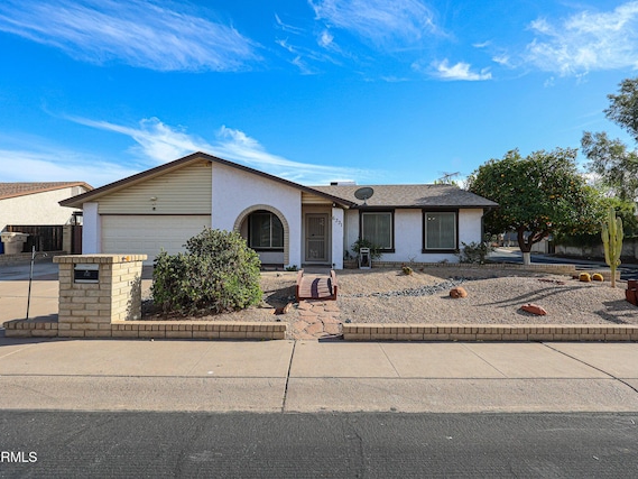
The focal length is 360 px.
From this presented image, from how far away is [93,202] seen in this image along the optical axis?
47.7 feet

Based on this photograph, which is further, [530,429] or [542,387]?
[542,387]

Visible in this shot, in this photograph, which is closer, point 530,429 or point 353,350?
point 530,429

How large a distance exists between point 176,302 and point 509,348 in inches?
225

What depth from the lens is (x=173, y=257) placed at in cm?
692

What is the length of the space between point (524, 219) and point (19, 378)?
16.2 metres

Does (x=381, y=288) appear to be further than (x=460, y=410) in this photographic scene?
Yes

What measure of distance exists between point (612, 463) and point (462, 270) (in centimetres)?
1128

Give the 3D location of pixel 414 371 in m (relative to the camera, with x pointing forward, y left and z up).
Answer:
(4.64, -1.21, -1.69)

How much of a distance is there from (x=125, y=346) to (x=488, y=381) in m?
5.08

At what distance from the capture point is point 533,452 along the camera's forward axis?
2969mm

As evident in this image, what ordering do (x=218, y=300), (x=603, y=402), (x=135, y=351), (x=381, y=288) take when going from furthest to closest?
(x=381, y=288) → (x=218, y=300) → (x=135, y=351) → (x=603, y=402)

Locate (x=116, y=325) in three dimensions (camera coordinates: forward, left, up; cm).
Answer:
(578, 326, -139)

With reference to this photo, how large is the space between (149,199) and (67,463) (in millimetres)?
13045

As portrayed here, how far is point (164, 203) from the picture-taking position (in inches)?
565

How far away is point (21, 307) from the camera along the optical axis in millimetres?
7689

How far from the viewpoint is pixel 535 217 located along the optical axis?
48.1ft

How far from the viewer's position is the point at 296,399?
3.84 m

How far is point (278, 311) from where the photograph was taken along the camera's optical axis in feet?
23.4

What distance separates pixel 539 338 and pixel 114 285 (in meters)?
7.00

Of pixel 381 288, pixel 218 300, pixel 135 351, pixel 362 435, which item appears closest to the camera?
pixel 362 435

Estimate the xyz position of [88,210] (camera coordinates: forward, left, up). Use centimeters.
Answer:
(1454, 936, 118)

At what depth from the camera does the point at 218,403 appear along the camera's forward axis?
373cm
